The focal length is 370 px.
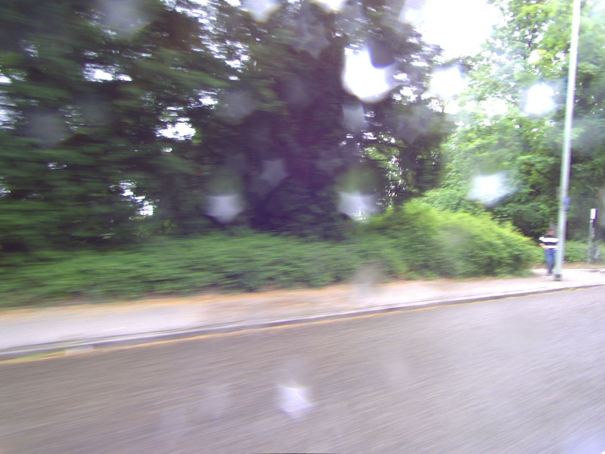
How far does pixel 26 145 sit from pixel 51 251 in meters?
1.80

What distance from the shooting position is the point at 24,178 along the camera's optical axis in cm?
623

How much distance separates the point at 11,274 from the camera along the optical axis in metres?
6.38

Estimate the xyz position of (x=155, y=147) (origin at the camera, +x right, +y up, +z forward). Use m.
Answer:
(-2.95, 1.53, 7.45)

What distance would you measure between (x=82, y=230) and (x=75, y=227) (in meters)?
0.15

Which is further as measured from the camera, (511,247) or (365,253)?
(511,247)

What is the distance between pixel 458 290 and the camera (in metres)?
8.92

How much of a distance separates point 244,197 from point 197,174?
10.8 ft

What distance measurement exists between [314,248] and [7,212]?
6158 mm

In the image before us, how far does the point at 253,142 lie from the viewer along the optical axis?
10.6m

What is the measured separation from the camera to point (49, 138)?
6131mm

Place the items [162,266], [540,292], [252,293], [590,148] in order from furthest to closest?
[590,148] > [540,292] > [252,293] > [162,266]

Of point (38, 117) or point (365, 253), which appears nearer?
point (38, 117)

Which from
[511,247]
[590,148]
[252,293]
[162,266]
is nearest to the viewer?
[162,266]

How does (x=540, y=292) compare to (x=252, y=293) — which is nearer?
(x=252, y=293)

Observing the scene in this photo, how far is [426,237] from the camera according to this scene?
11.6 metres

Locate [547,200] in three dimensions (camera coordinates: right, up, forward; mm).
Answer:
(12108, 1260, 18536)

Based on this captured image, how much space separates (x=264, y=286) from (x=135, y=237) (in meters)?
3.07

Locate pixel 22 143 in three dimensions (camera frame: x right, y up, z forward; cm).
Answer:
(-490, 140, 650)

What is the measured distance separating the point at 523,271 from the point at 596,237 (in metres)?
11.7

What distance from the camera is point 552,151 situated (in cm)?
1773

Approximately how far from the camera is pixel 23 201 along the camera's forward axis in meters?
6.13

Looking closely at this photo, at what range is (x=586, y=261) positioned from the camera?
16.7 m
